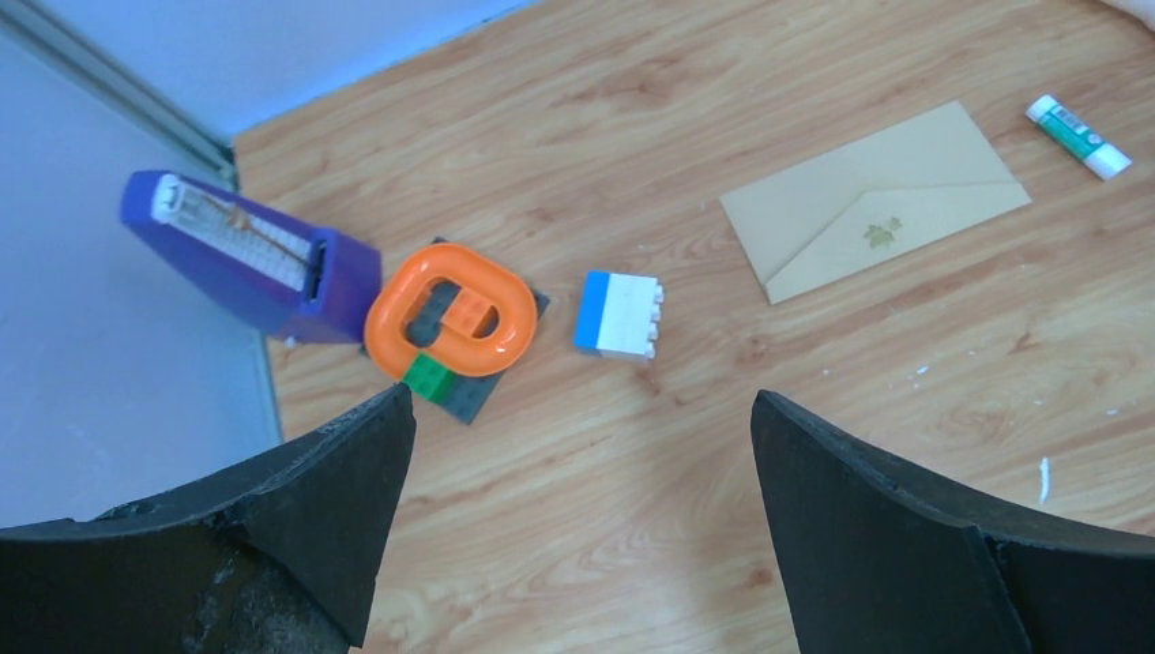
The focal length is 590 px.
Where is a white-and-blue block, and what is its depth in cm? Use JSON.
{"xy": [619, 314], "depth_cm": 46.8}
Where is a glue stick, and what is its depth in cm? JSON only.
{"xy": [1052, 116], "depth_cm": 46.5}
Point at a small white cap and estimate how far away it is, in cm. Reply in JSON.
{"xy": [1109, 162], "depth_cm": 44.8}
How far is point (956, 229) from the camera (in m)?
0.468
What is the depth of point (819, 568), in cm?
10.6
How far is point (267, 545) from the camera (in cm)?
7.9
